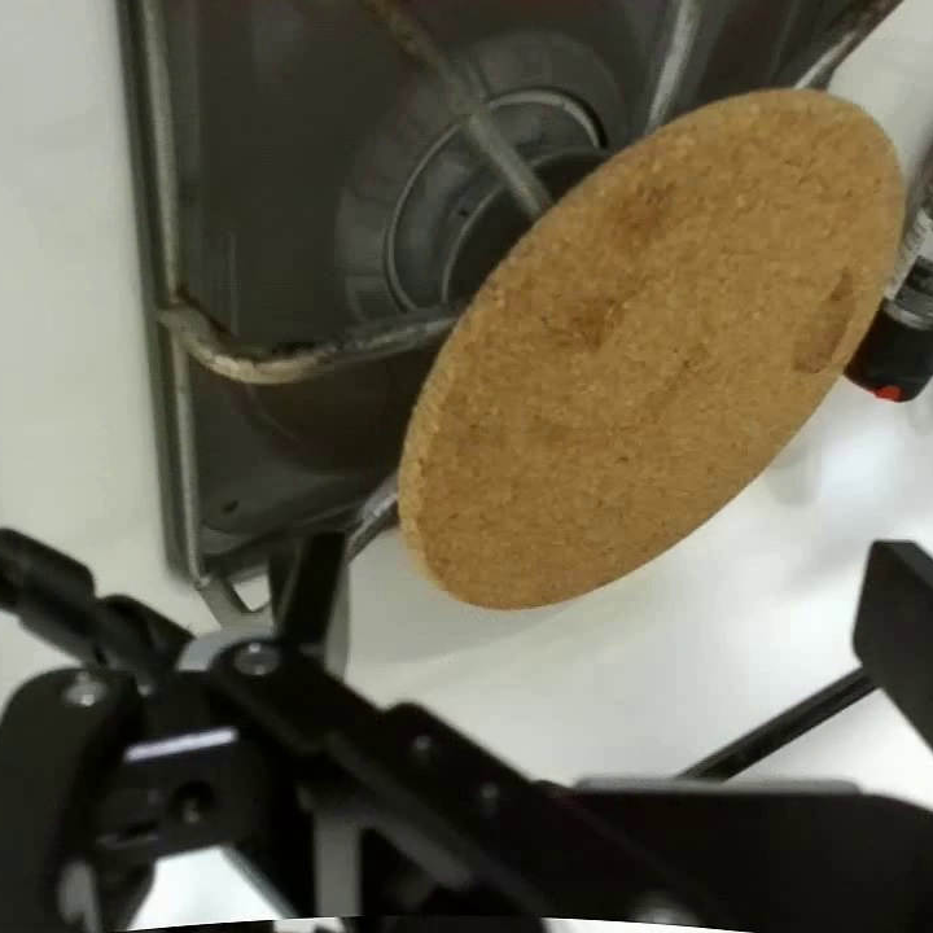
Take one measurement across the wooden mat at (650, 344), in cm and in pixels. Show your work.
True size: about 17.0 cm
Endpoints: (432, 579), (866, 114)
Size in pixels = sqrt((866 - 432)^2 + (579 - 114)^2) = 636 px
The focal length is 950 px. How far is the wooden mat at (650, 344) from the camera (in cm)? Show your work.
Depth = focal length * true size / size in pixels = 950 * 17.0 / 636 = 25.4 cm
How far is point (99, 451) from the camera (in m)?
0.24
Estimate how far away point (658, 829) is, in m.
0.09
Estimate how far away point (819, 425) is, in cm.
46.4
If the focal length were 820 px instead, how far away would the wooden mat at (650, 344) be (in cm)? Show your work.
Depth = focal length * true size / size in pixels = 820 * 17.0 / 636 = 21.9 cm
